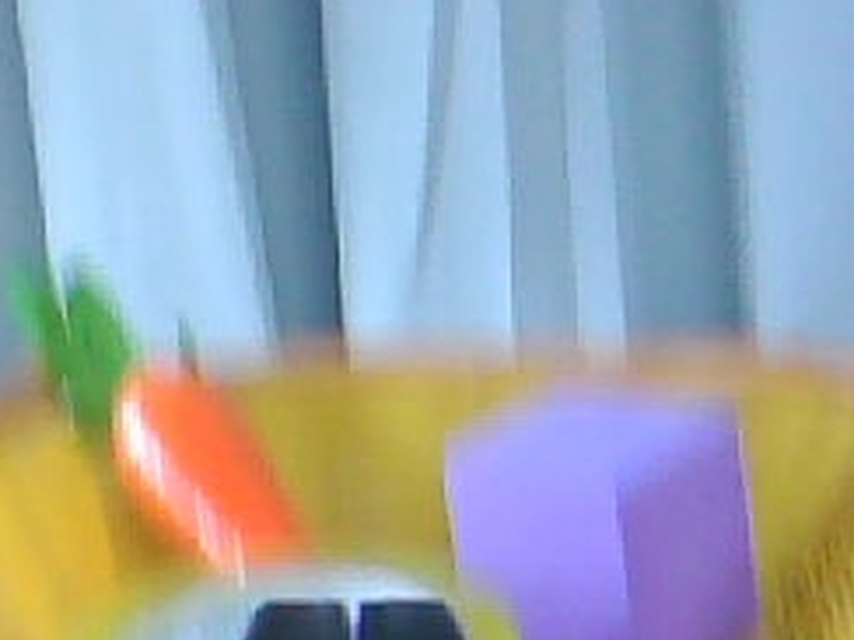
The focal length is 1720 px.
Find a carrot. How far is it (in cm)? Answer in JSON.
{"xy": [194, 466], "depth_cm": 53.2}
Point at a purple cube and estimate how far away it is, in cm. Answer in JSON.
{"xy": [596, 505], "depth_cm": 44.7}
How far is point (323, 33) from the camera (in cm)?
75.5
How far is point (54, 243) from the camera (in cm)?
79.0
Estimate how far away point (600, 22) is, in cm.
74.2
